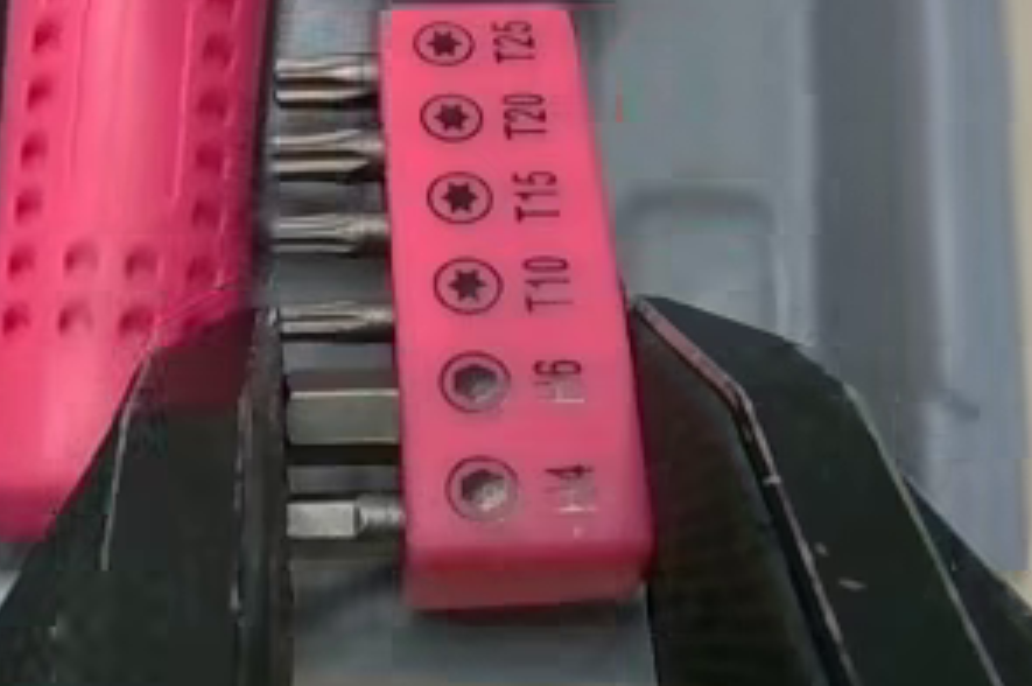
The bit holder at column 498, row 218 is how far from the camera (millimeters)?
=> That's 98 mm.
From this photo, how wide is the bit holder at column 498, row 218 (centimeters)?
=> Just about 1.5 cm.
